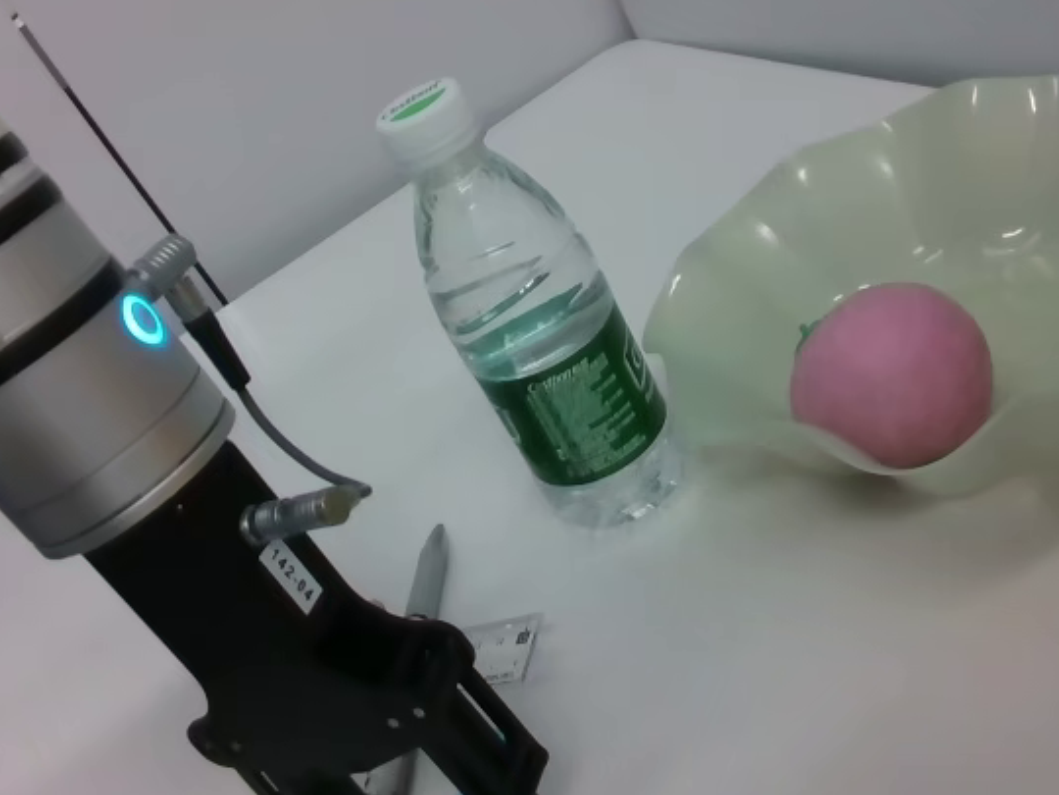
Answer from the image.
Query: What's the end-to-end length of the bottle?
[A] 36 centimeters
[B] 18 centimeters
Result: B
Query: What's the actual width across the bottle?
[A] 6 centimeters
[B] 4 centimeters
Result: A
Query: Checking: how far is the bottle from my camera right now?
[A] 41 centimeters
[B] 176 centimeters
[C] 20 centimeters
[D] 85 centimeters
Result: A
